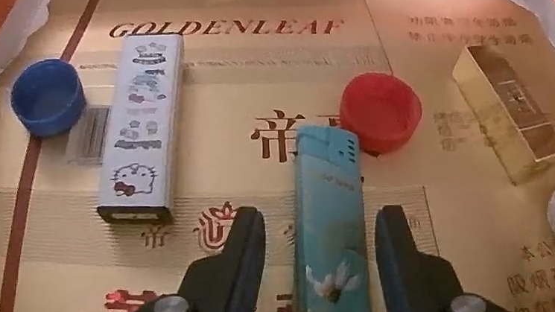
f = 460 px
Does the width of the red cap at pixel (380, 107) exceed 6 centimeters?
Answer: Nope.
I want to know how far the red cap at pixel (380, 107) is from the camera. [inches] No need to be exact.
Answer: 7 inches.
